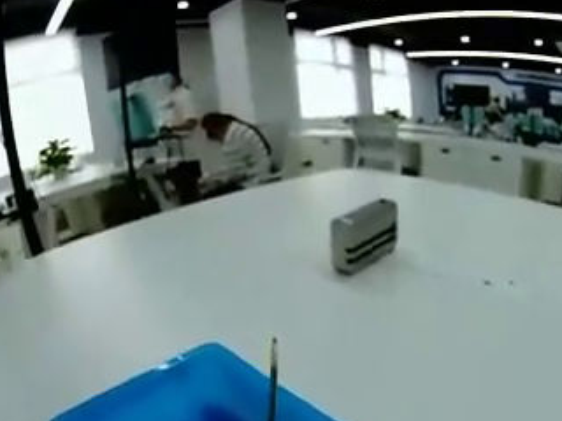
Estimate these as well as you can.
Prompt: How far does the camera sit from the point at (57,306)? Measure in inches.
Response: About 15.8 inches.

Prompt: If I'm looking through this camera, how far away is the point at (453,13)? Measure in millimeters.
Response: About 4112 millimeters.

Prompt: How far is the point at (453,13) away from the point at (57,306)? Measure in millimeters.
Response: About 5368 millimeters.

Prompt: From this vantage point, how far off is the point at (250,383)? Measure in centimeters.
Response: About 19.0 centimeters.

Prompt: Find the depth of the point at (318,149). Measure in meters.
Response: About 3.505 meters.

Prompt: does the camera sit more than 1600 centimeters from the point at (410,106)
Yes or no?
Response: No.

